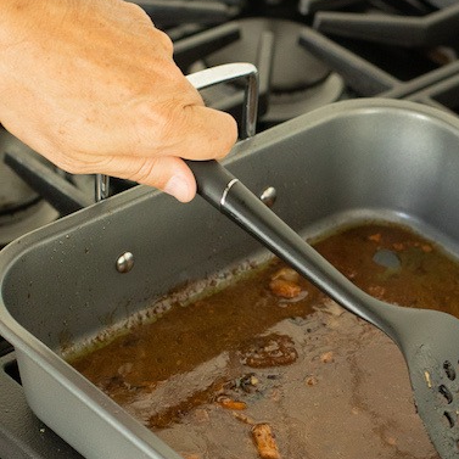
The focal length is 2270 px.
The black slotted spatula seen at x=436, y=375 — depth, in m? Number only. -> 1.095
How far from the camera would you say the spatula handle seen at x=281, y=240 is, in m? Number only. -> 1.078
